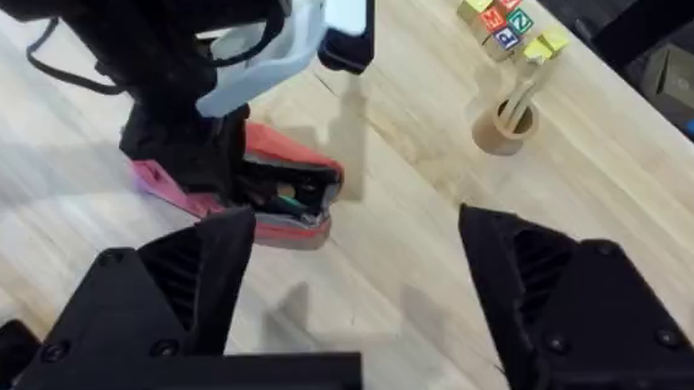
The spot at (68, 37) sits 0.523 metres from the camera.
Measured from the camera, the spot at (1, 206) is 0.475 metres away.
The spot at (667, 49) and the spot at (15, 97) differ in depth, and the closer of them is the spot at (15, 97).
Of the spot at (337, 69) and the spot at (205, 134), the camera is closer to the spot at (337, 69).
